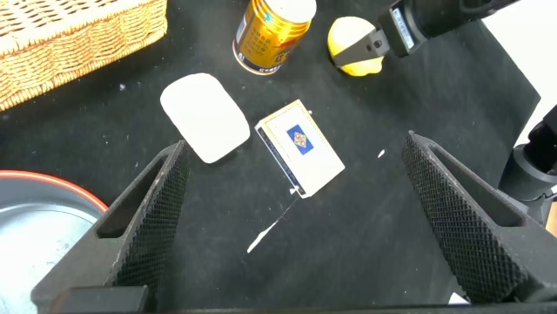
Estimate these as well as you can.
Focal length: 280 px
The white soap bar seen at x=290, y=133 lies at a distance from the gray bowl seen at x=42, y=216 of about 23 centimetres.
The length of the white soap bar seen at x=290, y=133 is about 9 centimetres.
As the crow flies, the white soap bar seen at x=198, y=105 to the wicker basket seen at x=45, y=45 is 12 centimetres.
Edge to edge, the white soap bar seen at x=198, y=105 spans 9 centimetres.
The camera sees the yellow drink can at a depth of 28 centimetres.
